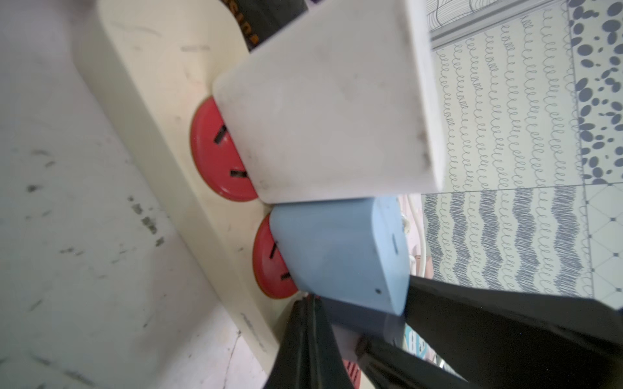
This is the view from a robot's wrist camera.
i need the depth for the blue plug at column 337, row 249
7.0 cm
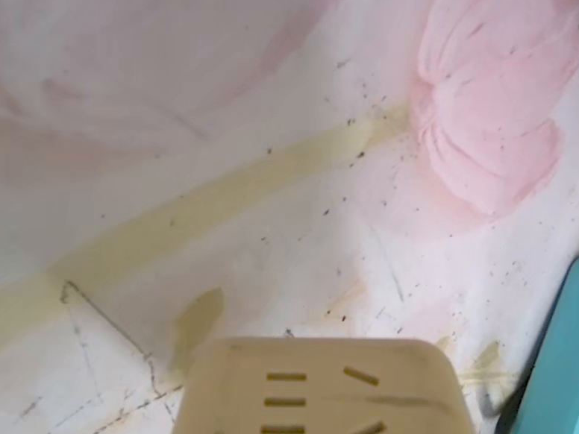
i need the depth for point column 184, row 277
14.1 cm
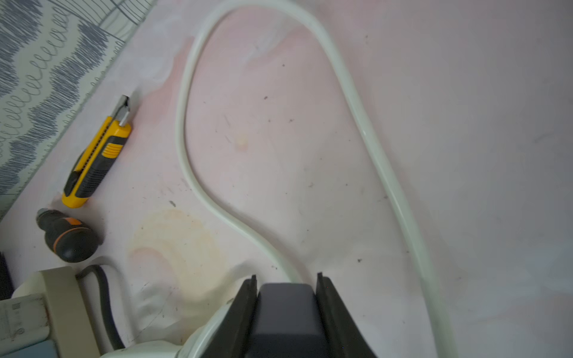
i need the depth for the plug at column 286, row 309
7.9 cm
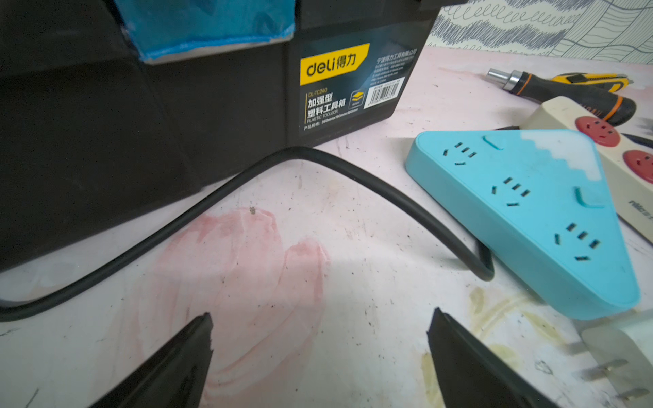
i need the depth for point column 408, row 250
16.9 cm
